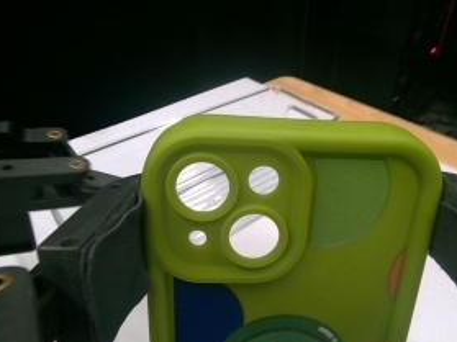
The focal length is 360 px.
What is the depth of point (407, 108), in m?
1.78
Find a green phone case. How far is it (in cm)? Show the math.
Position in the image: (290, 202)
Opposite edges: (146, 240), (428, 240)
Apparent size = 428 − 146 = 282 px
Real size ≈ 6.7 cm
Depth = focal length × real size / apparent size = 360 × 6.7 / 282 = 8.6 cm
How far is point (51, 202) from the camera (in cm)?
13.3
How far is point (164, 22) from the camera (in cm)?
95.1
